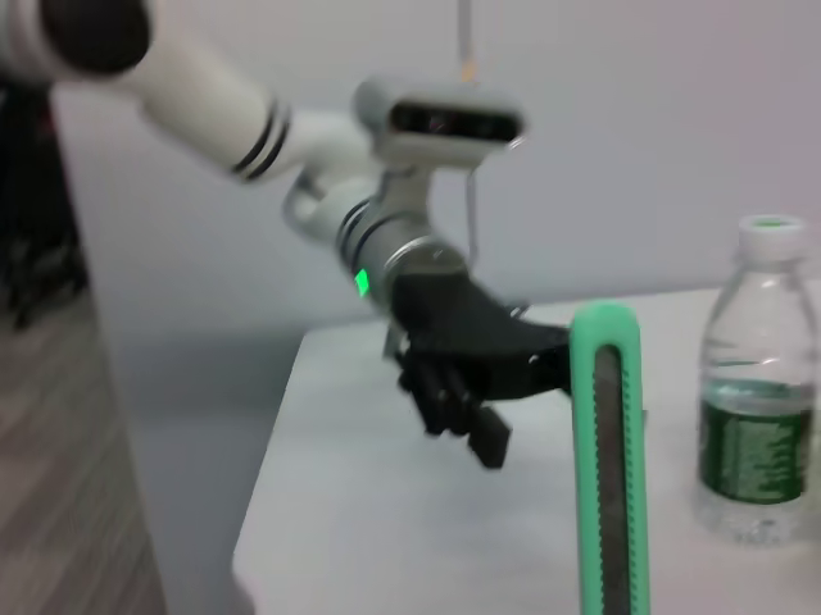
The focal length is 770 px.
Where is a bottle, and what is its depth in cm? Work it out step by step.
Pixel: (757, 386)
Edges: (755, 543), (761, 216)
Span in pixels = sqrt((761 - 755)^2 + (543 - 216)^2) = 327 px
Real span: about 18.2 cm
Depth = focal length * real span / span in pixels = 770 * 18.2 / 327 = 42.9 cm
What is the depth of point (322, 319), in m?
0.86
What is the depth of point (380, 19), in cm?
77.5
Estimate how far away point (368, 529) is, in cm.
48.6
